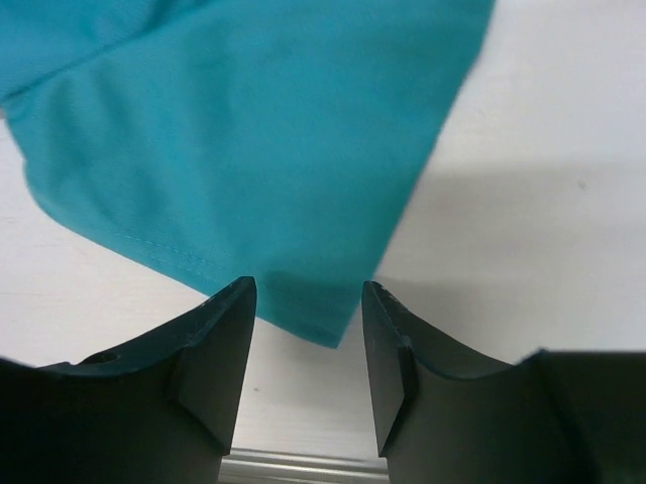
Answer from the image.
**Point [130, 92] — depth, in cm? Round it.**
about 15cm

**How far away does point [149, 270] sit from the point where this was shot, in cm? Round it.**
about 18cm

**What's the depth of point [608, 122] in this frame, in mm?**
about 127mm

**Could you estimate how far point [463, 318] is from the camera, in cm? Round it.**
about 16cm

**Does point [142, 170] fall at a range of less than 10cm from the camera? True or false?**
false

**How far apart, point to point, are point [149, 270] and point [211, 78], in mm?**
about 91mm

